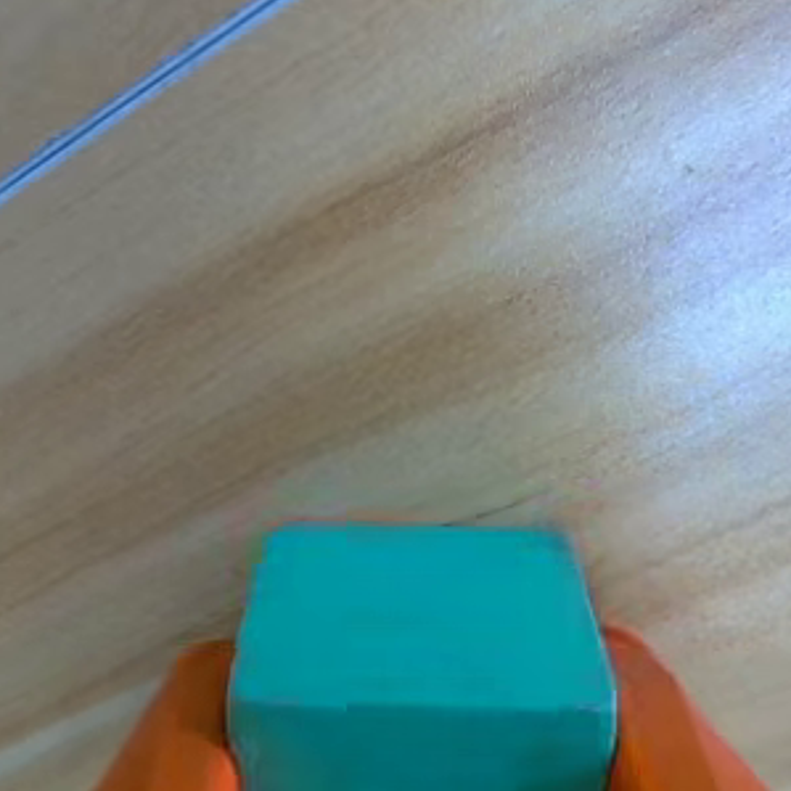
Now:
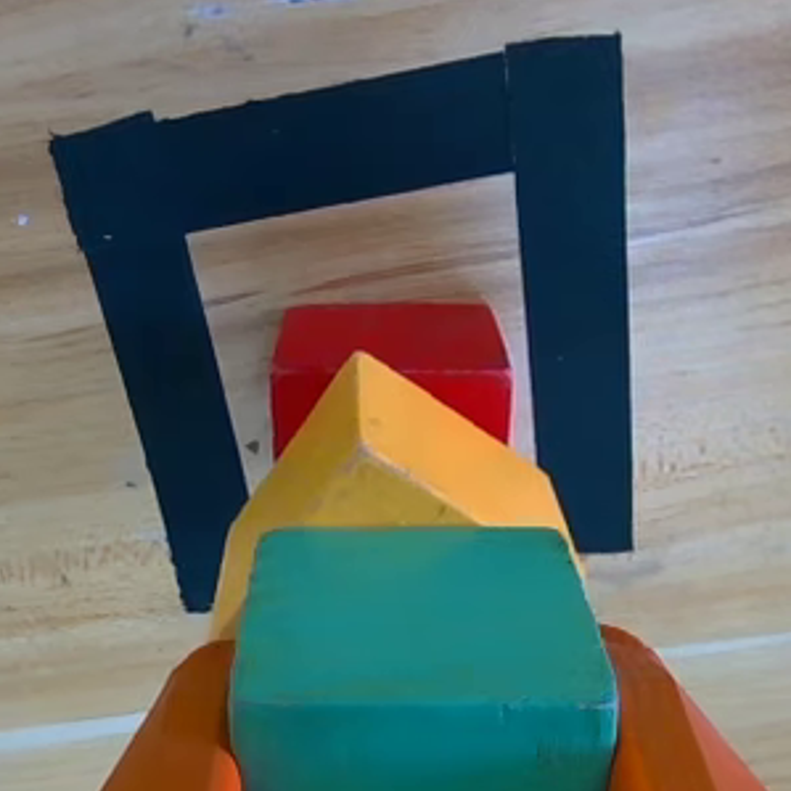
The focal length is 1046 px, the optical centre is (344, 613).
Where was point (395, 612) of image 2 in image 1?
moved
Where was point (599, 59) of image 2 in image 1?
out of view
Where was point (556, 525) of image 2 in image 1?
moved
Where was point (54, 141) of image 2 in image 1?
out of view
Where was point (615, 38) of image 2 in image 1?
out of view
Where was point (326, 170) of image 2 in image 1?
out of view
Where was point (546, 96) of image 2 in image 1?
out of view
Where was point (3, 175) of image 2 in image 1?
out of view
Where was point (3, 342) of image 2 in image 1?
out of view
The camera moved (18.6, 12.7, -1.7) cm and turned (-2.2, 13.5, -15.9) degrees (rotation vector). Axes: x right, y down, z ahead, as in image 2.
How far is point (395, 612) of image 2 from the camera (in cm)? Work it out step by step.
Same point in image 1: it moved, so can't triangulate
Depth ≈ 12.0 cm
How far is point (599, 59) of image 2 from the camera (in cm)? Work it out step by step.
Same point in image 1: out of view, so can't triangulate
Depth ≈ 17.9 cm
